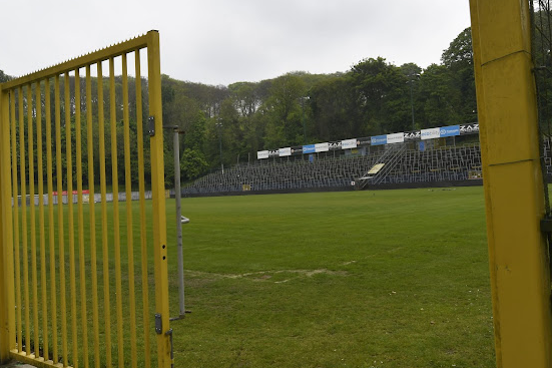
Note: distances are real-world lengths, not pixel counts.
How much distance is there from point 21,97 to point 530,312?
3795 mm

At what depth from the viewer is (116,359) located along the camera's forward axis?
12.0 ft

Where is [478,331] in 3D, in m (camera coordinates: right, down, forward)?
(1.76, 1.28, 4.19)

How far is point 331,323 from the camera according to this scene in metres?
4.59

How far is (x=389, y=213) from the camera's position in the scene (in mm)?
17340

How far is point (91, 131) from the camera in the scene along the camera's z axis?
319 centimetres

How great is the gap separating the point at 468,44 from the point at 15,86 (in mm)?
66318

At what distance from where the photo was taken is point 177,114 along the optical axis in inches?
2840

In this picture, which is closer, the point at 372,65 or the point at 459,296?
the point at 459,296

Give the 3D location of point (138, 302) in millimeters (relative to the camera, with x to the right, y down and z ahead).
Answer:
(-1705, 1467, 5756)

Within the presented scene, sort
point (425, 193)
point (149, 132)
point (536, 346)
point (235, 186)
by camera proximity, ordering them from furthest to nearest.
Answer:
point (235, 186) → point (425, 193) → point (149, 132) → point (536, 346)

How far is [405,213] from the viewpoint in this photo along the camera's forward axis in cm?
1691

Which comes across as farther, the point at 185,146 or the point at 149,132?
the point at 185,146

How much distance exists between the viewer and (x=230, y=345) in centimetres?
402

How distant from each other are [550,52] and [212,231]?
41.9 feet

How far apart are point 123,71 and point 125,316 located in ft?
10.8

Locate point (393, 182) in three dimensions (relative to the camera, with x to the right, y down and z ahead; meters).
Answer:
(10.71, -0.10, 43.46)

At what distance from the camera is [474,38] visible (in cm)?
155

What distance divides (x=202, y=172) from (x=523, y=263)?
76564 mm

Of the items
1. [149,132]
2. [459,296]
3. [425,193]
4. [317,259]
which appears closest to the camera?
[149,132]

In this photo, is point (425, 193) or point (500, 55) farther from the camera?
point (425, 193)

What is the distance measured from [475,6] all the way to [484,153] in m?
0.47

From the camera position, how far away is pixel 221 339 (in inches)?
166
